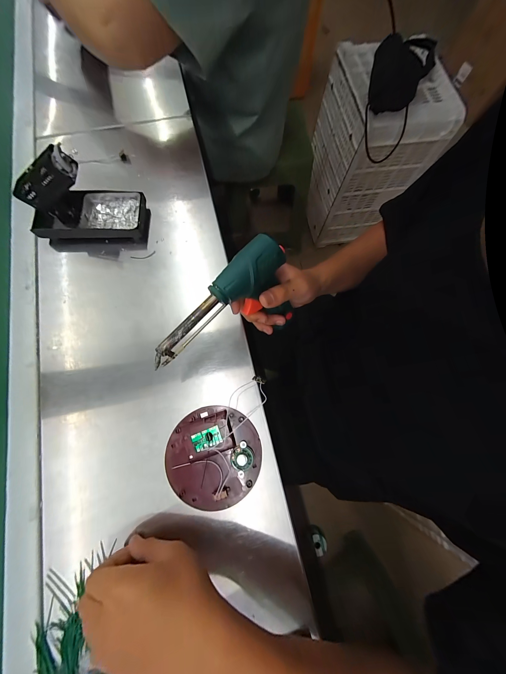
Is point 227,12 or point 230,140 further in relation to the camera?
point 230,140

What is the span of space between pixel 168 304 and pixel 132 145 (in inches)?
15.64

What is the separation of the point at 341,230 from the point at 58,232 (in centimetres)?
112.1

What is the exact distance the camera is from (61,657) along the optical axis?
9.95 inches

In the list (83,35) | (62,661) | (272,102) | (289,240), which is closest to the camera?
(62,661)

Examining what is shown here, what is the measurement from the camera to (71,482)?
298 millimetres

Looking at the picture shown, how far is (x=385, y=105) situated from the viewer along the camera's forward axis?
2.185ft

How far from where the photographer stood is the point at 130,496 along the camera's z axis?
0.970 feet

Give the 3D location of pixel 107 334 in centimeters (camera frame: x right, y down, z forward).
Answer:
(-22.0, -0.4, 35.2)

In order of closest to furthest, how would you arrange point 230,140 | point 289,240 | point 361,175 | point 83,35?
point 83,35
point 230,140
point 361,175
point 289,240

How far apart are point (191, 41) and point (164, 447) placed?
2.079 feet

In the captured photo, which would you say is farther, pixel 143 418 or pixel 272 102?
pixel 272 102

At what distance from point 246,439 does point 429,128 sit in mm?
1024

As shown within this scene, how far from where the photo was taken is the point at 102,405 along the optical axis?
32.3 centimetres

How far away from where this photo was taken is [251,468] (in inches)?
11.81

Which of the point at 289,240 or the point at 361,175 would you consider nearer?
the point at 361,175

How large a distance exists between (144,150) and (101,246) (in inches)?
11.11

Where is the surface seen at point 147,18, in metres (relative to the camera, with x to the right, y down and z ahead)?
(-0.157, -0.475, 0.347)

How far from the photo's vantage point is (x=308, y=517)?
0.974 m

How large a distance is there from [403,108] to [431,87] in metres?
0.181

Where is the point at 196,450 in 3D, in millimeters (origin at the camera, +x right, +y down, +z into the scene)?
(-71, 141, 289)

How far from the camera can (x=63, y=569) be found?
0.275 meters

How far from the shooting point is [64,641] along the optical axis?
10.09 inches
